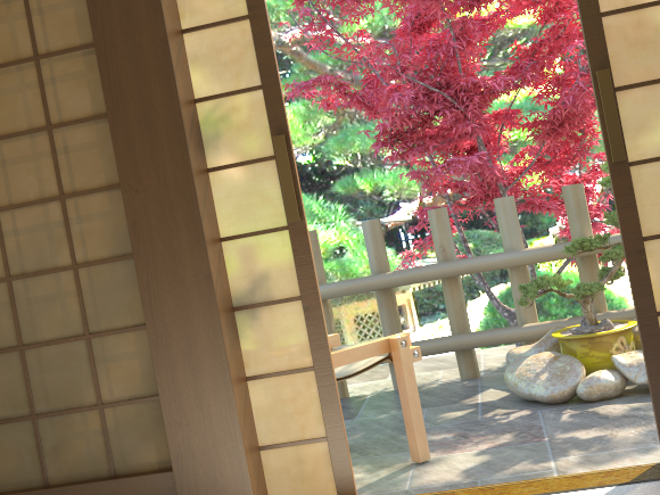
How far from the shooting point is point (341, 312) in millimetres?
9574

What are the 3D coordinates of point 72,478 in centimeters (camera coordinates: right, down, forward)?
(-92, 82, 358)

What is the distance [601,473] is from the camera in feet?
11.0

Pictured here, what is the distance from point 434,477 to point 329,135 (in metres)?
5.85

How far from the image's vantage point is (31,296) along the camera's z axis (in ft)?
11.7

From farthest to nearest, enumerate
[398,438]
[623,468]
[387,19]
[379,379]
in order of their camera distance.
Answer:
[387,19] → [379,379] → [398,438] → [623,468]

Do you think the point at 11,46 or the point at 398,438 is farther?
the point at 398,438

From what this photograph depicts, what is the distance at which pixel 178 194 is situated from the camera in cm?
336

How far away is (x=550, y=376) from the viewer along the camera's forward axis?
16.5ft

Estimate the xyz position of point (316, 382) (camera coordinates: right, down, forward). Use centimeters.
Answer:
(-5, 47, 353)

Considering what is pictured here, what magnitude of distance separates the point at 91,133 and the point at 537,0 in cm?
410

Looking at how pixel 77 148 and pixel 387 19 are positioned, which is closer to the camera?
pixel 77 148

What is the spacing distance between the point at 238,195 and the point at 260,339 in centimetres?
51

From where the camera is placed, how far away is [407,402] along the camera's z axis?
427 cm

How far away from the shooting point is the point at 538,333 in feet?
19.2

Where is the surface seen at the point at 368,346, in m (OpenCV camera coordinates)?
(0.16, 0.41, 4.24)

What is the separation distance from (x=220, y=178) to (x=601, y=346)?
2.50 m

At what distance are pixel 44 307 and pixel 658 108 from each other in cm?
220

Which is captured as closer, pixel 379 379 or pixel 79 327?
pixel 79 327

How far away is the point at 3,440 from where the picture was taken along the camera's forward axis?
11.8 ft

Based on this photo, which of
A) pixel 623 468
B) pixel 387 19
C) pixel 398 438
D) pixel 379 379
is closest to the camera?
pixel 623 468

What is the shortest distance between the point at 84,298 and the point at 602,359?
9.17ft

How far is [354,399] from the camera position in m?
6.01
